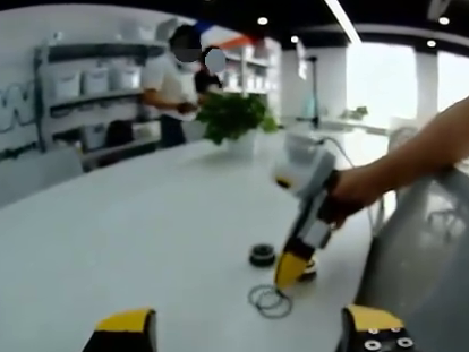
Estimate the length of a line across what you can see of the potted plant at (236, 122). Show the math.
True size ~ 33.0 cm
Edges: (199, 121), (275, 125)
Size in pixels = sqrt((275 - 199)**2 + (125 - 121)**2) = 76 px
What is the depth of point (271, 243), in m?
0.421
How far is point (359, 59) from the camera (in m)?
4.090
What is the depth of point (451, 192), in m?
0.240
